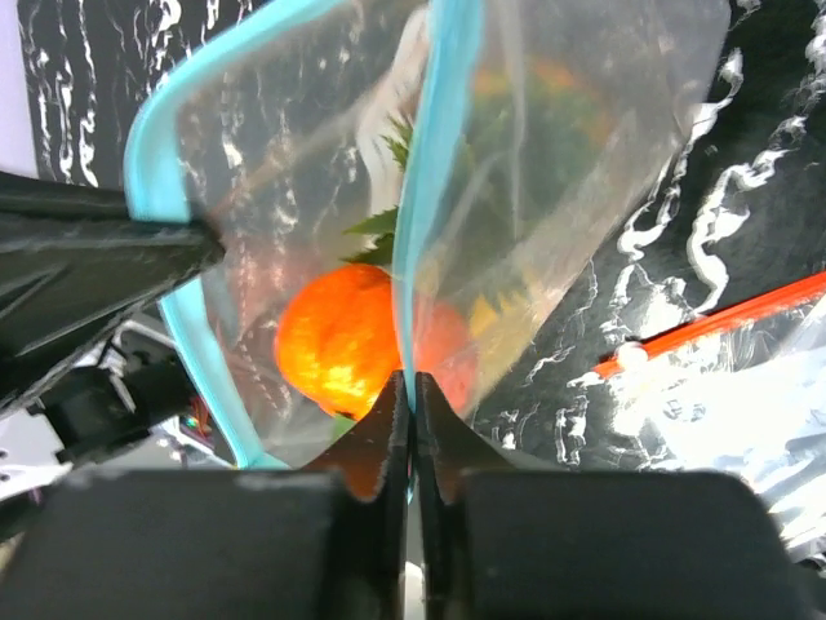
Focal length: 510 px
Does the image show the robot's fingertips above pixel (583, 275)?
no
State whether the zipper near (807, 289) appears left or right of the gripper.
right
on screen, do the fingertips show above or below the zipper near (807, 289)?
below
